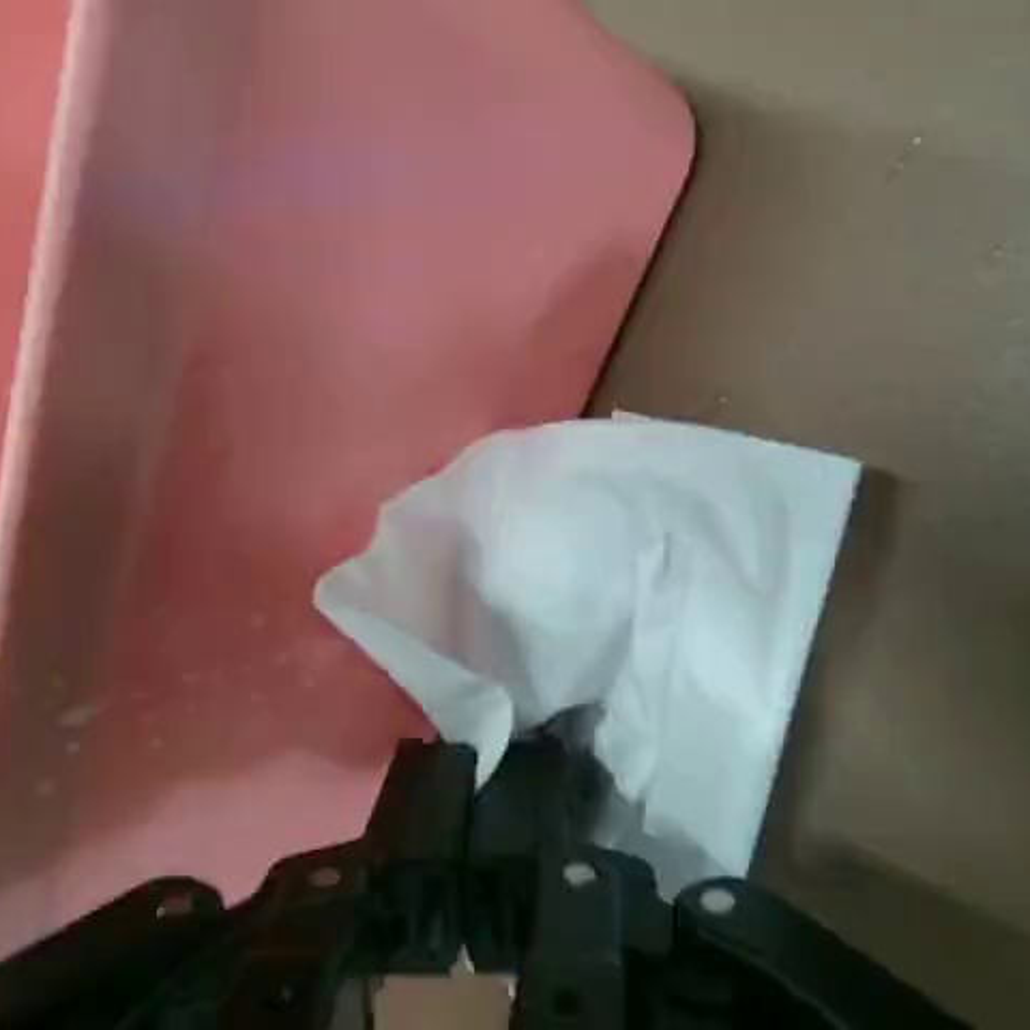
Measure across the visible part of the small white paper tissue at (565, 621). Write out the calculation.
Physical size ~ 7.6 cm
Opposite edges: (348, 560), (796, 686)
Apparent size = sqrt((796 - 348)**2 + (686 - 560)**2) = 465 px
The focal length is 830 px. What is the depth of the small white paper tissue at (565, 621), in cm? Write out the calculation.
Distance from the camera = focal length * physical size / apparent size = 830 * 7.6 / 465 = 13.6 cm
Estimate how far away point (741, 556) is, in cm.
13.8
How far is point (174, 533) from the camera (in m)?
0.109
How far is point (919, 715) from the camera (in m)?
0.126
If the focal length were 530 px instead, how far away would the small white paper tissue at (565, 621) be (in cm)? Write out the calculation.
Distance from the camera = focal length * physical size / apparent size = 530 * 7.6 / 465 = 8.7 cm
